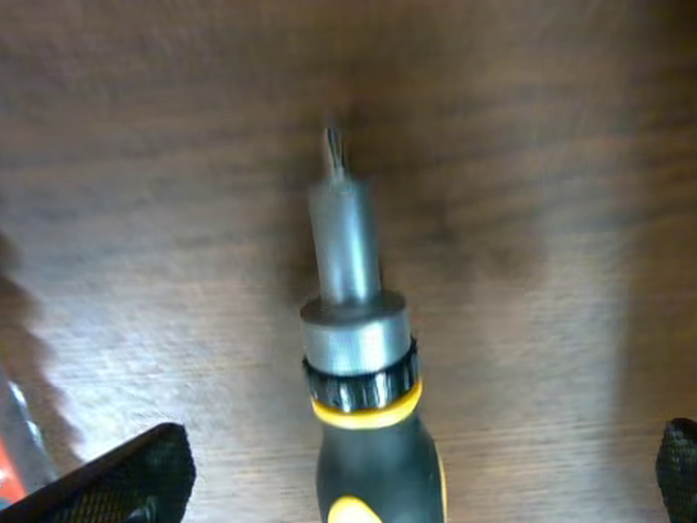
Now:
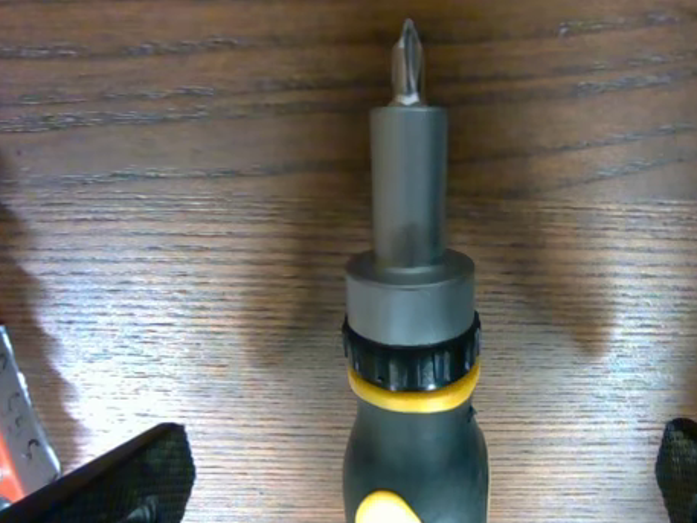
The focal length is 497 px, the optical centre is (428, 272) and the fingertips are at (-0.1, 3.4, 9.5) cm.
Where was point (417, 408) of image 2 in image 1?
[369, 424]
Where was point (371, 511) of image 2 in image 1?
[340, 515]
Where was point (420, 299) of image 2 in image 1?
[361, 334]
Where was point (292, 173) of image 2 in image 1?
[251, 238]
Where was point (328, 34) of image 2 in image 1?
[269, 127]
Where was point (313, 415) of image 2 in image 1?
[291, 438]
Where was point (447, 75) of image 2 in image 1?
[369, 149]
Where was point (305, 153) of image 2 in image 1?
[261, 221]
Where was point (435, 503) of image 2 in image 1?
[392, 504]
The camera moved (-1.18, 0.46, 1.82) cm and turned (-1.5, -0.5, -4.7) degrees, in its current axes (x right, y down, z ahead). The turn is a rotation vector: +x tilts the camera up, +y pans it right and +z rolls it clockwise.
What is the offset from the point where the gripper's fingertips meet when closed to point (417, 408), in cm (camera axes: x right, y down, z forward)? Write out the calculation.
Same point in image 1: (369, 424)
Lens distortion: small
With the camera's turn undone = (369, 424) rotated by (1.5, 0.5, 4.7) degrees = (362, 405)
Parallax in x = 362 - 417 = -55 px
Pixels from centre = 362 - 428 = -66 px
Depth = (focal length * move right - pixels from centre * move ahead) / parallax = (497 * (-1.18) - (-66) * 1.82) / (-55) = (-586.46 - (-120.12)) / (-55) = -466.34 / (-55) = 8.5 cm
Right of the camera = (x - centre x) * depth / focal length = (417 - 428) * 8.5 / 497 = -0.2 cm
Down from the camera = (y - centre y) * depth / focal length = (408 - 272) * 8.5 / 497 = 2.3 cm
From the fingertips = (right, down, depth) - fingertips = (-0.2, 2.3, 8.5) - (-0.1, 3.4, 9.5) = (-0.1, -1.1, -1.0) cm
Would the fingertips close on that exact spot? maybe
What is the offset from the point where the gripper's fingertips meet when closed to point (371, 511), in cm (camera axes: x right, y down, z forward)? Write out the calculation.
Same point in image 1: (340, 515)
Lens distortion: small
With the camera's turn undone = (340, 515) rotated by (1.5, 0.5, 4.7) degrees = (327, 491)
Parallax in x = 327 - 371 = -44 px
Pixels from centre = 327 - 428 = -101 px
Depth = (focal length * move right - pixels from centre * move ahead) / parallax = (497 * (-1.18) - (-101) * 1.82) / (-44) = (-586.46 - (-183.82)) / (-44) = -402.64 / (-44) = 9.2 cm
Right of the camera = (x - centre x) * depth / focal length = (371 - 428) * 9.2 / 497 = -1.1 cm
Down from the camera = (y - centre y) * depth / focal length = (511 - 272) * 9.2 / 497 = 4.4 cm
From the fingertips = (right, down, depth) - fingertips = (-1.1, 4.4, 9.2) - (-0.1, 3.4, 9.5) = (-1.0, 1.0, -0.3) cm
Would the fingertips close on that exact spot? yes
